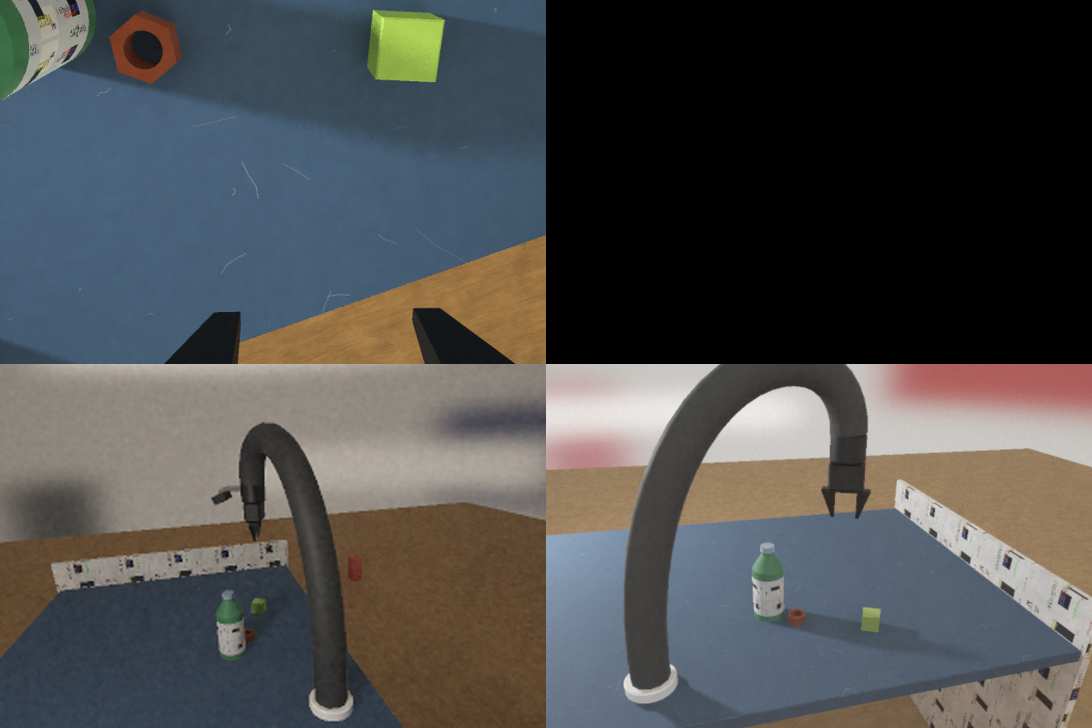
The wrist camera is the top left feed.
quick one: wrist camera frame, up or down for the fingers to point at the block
up
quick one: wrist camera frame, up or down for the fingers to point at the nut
up
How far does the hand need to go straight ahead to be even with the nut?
around 9.9 in
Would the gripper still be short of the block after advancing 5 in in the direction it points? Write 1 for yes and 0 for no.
1
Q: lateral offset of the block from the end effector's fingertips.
right by 2.6 in
